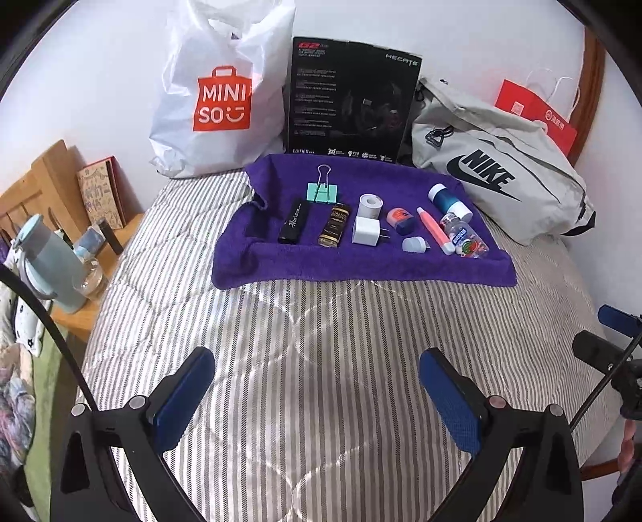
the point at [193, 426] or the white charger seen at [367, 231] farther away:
The white charger seen at [367, 231]
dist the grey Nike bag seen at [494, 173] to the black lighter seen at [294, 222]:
341mm
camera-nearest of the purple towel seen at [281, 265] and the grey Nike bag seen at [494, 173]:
The purple towel
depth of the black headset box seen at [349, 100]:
327mm
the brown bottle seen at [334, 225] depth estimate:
293mm
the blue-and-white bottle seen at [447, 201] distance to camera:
325mm
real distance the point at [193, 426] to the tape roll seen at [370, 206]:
304mm
